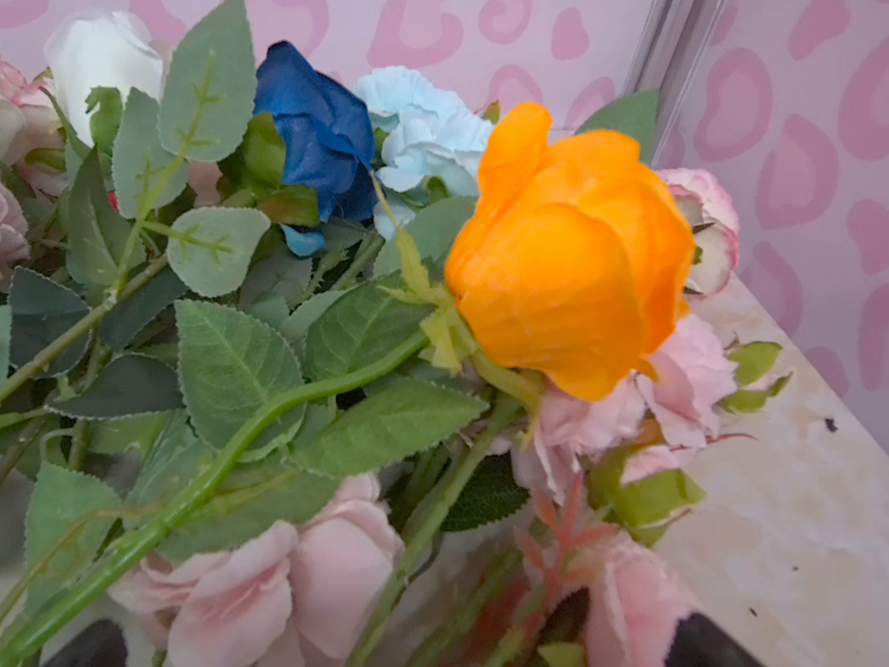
Dragging the green stem at (53, 617) to the right in the image: toward the centre or away from the centre?
(A) toward the centre (B) away from the centre
(A)
Using top-left origin pixel coordinates, which of the orange flower at (572, 259) or the dark blue bloom at (321, 116) has the maximum vertical coordinate?
(A) the dark blue bloom (B) the orange flower
(B)
Would a line sliding down from the top of the photo reach the orange flower at (572, 259) before the green stem at (53, 617)?
(A) no (B) yes
(B)
If a line-scan sensor read this frame column by column starting from the right edge, which would it capture first, the dark blue bloom at (321, 116) or the orange flower at (572, 259)?
(A) the dark blue bloom (B) the orange flower
(B)
If this photo were converted to a disparity image with closer points shown lighter, which would be darker, the orange flower at (572, 259) or the dark blue bloom at (321, 116)?
(A) the dark blue bloom (B) the orange flower
(A)
A rope from the camera is just long enough to reach the dark blue bloom at (321, 116). Would it reach the orange flower at (572, 259) too?
(A) no (B) yes
(B)
